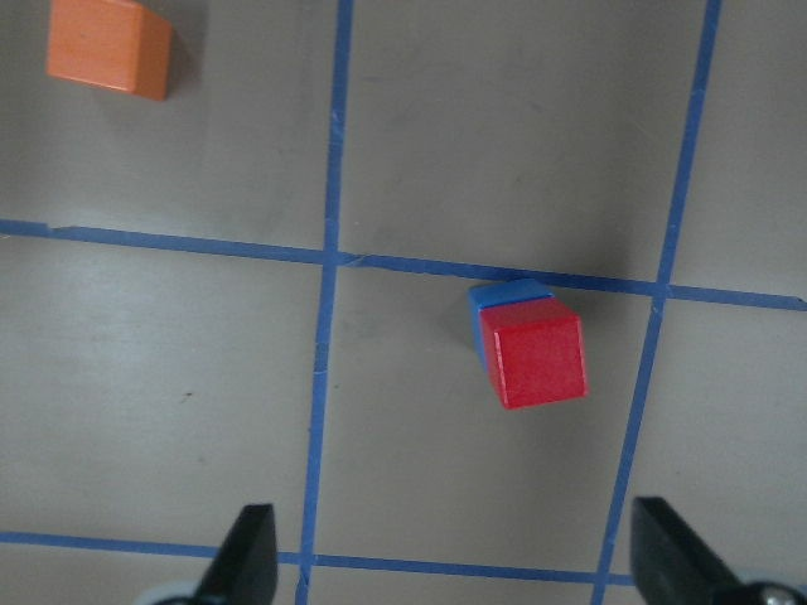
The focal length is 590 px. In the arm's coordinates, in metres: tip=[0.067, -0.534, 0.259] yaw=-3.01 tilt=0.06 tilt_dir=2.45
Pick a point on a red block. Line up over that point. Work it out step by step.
Red block: pixel (534, 337)
Going straight down, the gripper lands at: (408, 327)
Gap right in the picture ≈ 0.066 m
Gap up in the picture ≈ 0.010 m
Picture right, in the arm's axes = (cos(yaw), sin(yaw)) = (cos(-3.01), sin(-3.01)) = (-0.991, -0.131)
Picture up, in the arm's axes = (-sin(yaw), cos(yaw)) = (0.131, -0.991)
Move = gap right × picture right + gap up × picture up = 0.066 × (-0.991, -0.131) + 0.010 × (0.131, -0.991) = (-0.064, -0.019) m
Target = tip + move = (0.067, -0.534) + (-0.064, -0.019) = (0.003, -0.553) m
Distance to move = √((-0.064)² + (-0.019)²) = 0.067 m
Lined up before moving (within 0.02 m)? 0.067 ≥ 0.02, so no
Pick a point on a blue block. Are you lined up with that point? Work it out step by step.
Blue block: pixel (520, 290)
Going straight down, the gripper lands at: (408, 327)
Gap right in the picture ≈ 0.072 m
Gap up in the picture ≈ 0.029 m
Picture right, in the arm's axes = (cos(yaw), sin(yaw)) = (cos(-3.01), sin(-3.01)) = (-0.991, -0.131)
Picture up, in the arm's axes = (-sin(yaw), cos(yaw)) = (0.131, -0.991)
Move = gap right × picture right + gap up × picture up = 0.072 × (-0.991, -0.131) + 0.029 × (0.131, -0.991) = (-0.068, -0.038) m
Target = tip + move = (0.067, -0.534) + (-0.068, -0.038) = (-0.001, -0.572) m
Distance to move = √((-0.068)² + (-0.038)²) = 0.078 m
Lined up (within 0.02 m)? 0.078 ≥ 0.02, so no
